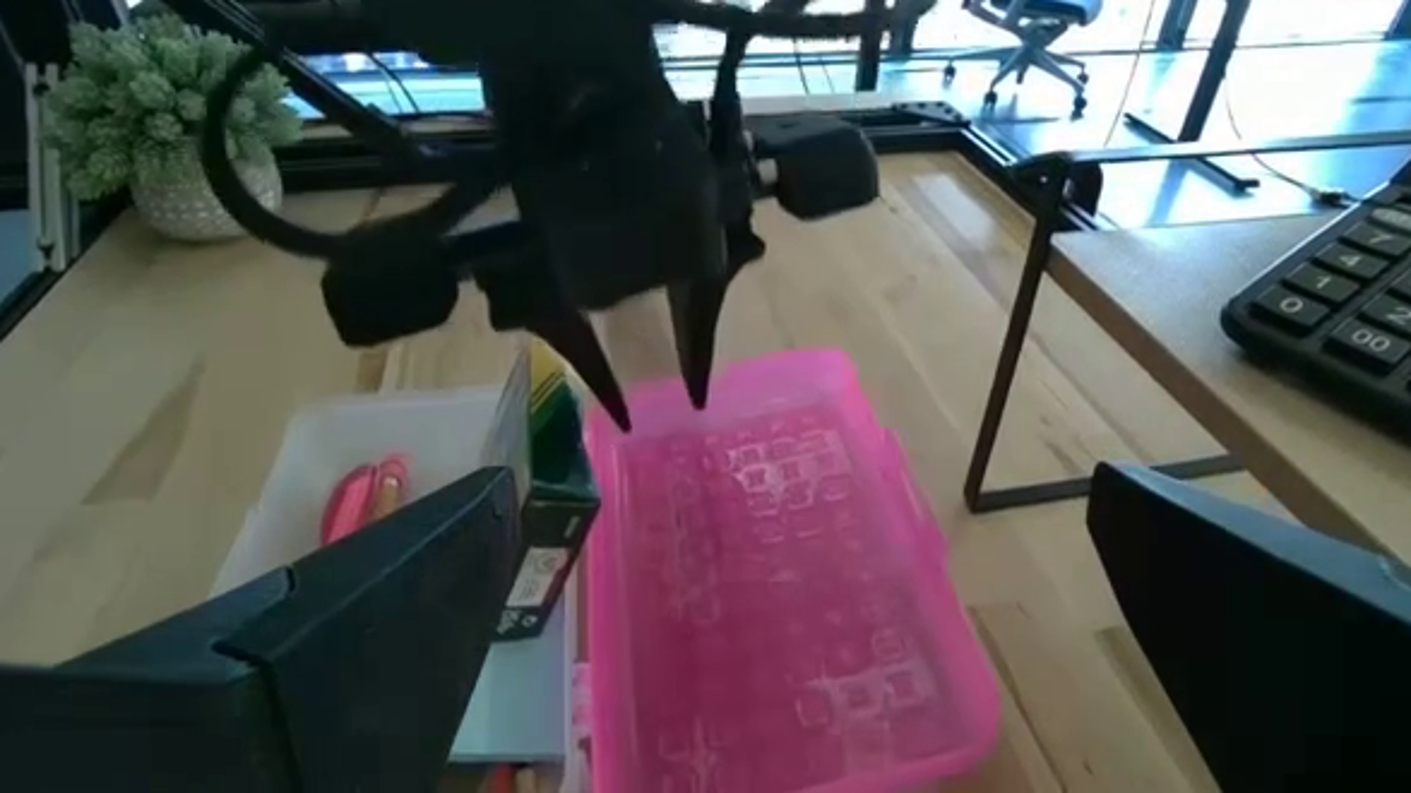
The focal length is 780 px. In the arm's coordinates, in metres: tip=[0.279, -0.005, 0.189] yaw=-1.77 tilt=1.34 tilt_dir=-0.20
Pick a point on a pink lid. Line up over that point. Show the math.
Pink lid: at (792, 676)
Going straight down, the gripper lands: below the picture
Offset right in the picture ≈ 0.013 m
Offset up in the picture ≈ 0.104 m
Picture right, in the arm's axes = (cos(yaw), sin(yaw)) = (cos(-1.77), sin(-1.77)) = (-0.198, -0.980)
Picture up, in the arm's axes = (-sin(yaw), cos(yaw)) = (0.980, -0.198)
Move = offset right * picture right + offset up * picture up = 0.013 * (-0.198, -0.980) + 0.104 * (0.980, -0.198) = (0.099, -0.033) m
New position = tip + move = (0.279, -0.005) + (0.099, -0.033) = (0.378, -0.038) m
Distance to move = sqrt(0.099^2 + (-0.033)^2) = 0.104 m
Already lined up (within 0.02 m)? 0.104 >= 0.02, so no
